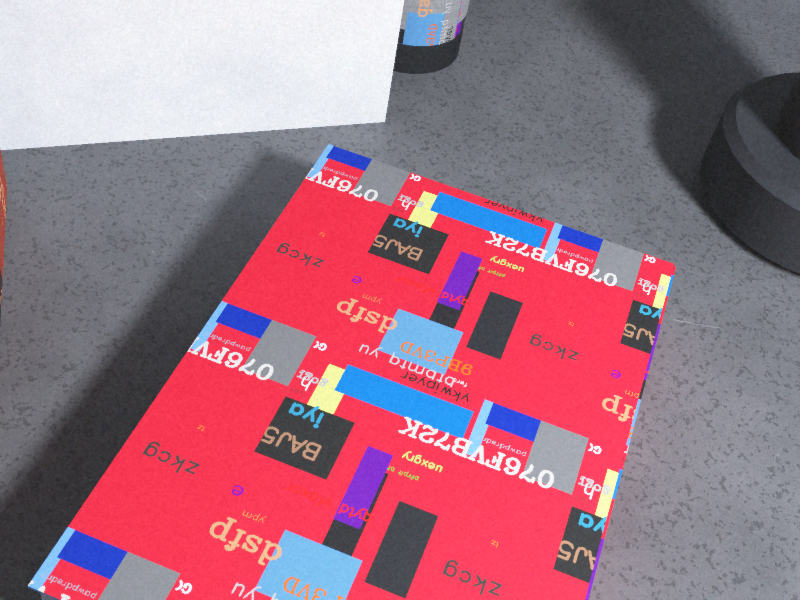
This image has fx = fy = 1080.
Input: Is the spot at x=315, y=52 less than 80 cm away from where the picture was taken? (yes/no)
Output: Yes
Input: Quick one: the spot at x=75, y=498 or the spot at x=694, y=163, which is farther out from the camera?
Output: spot at x=694, y=163
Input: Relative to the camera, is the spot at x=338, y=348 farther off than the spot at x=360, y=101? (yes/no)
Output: No
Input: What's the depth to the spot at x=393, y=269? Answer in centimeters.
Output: 36.0
